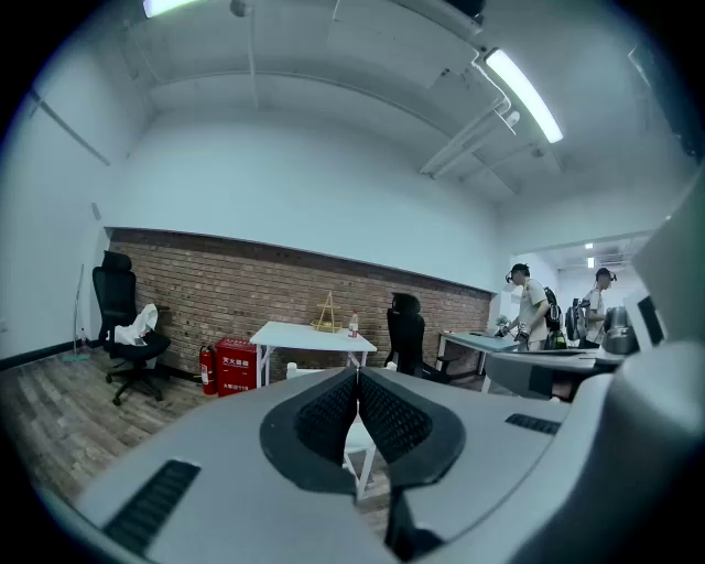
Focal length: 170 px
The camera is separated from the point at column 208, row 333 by one hundred twenty-two centimetres.
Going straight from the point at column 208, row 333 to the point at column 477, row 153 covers three hundred sixty-eight centimetres.
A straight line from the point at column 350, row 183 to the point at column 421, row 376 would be one hundred ninety-one centimetres long.
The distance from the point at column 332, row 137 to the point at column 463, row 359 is three hundred forty-six centimetres.
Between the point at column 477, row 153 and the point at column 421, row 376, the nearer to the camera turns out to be the point at column 421, row 376.
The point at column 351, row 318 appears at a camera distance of one hundred twenty centimetres.
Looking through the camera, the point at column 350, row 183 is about one hundred fifty-five centimetres away.
